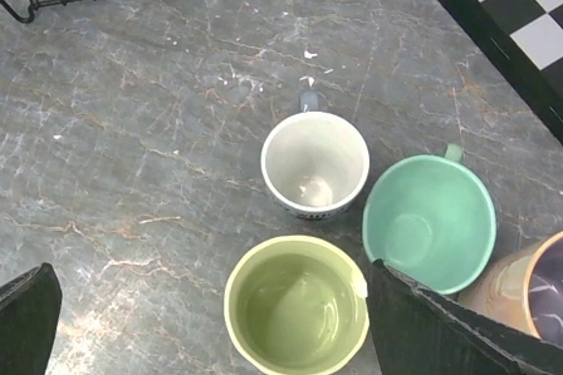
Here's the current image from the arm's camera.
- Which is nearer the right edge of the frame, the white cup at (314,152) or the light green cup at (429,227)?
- the light green cup
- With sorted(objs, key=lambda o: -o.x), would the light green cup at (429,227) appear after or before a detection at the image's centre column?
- before
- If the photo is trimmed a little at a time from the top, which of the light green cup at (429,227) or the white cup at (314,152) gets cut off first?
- the white cup
